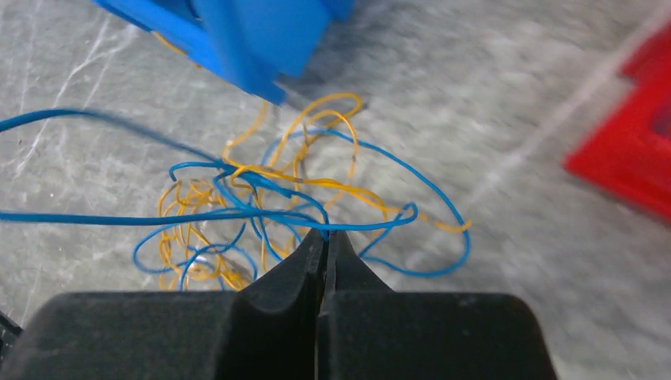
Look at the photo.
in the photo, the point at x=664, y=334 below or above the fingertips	below
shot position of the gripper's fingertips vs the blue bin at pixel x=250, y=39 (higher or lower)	lower
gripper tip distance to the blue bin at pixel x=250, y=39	8.8 cm
